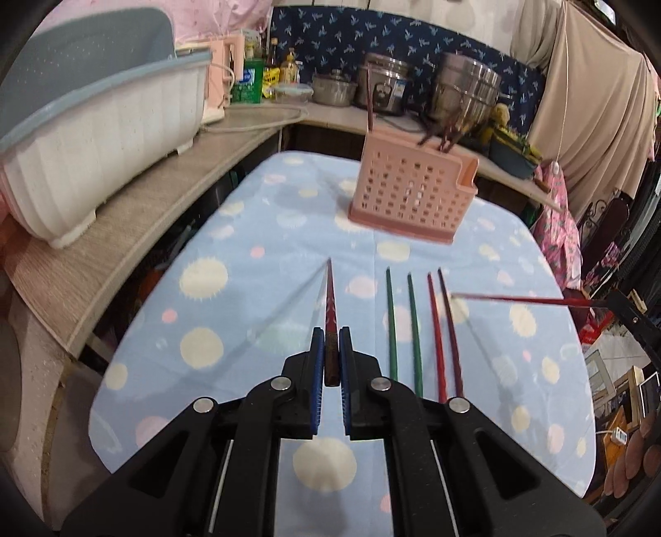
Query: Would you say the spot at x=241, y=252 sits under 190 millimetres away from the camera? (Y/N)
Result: N
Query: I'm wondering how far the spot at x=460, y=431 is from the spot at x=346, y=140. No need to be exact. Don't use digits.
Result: Eight hundred ninety-five millimetres
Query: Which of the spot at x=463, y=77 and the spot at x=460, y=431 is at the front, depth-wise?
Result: The spot at x=460, y=431
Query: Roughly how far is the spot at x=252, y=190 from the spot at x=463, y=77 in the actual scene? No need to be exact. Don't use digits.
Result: Eight hundred sixty-five millimetres
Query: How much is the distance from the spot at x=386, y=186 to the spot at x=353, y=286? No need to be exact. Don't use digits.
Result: One hundred fifty-three millimetres
